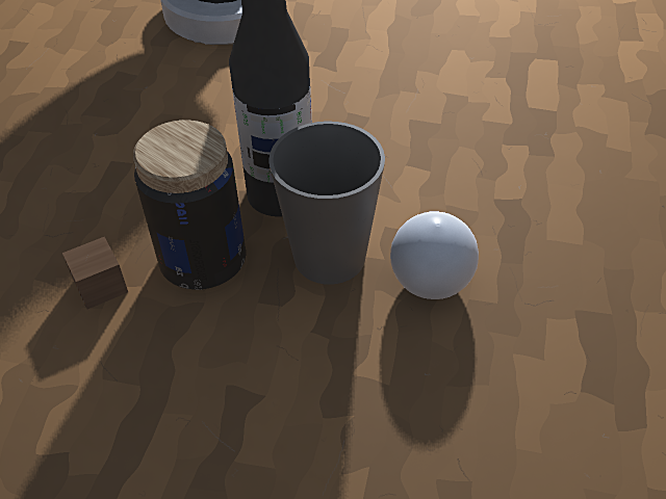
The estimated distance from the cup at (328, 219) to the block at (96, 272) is one hundred eighty-one millimetres.
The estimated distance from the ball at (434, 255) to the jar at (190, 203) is one hundred seventy-six millimetres.
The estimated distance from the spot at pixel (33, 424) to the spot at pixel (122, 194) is two hundred twenty-seven millimetres.
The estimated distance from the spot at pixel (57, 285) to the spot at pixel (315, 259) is two hundred eight millimetres.
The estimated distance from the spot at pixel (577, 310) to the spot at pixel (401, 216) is one hundred sixty-five millimetres.
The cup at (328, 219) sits five hundred fifty-three millimetres from the camera.
